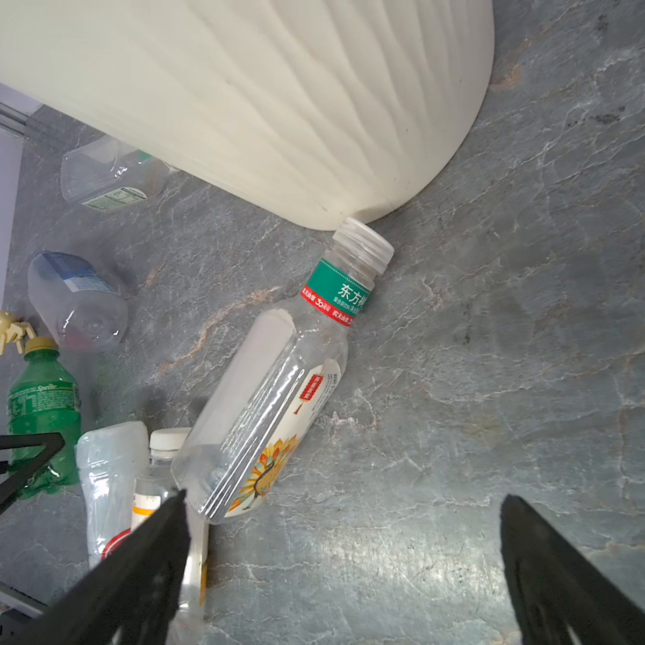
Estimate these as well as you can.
Q: Find the left/right offset of the bin at (268, 84) relative to the tips of the gripper. Measure in centimeters.
A: Roughly 2.7 centimeters left for the bin at (268, 84).
Q: how far till the fingertips are even with the bin at (268, 84)
Measure in centimeters.
A: Around 10.1 centimeters to go.
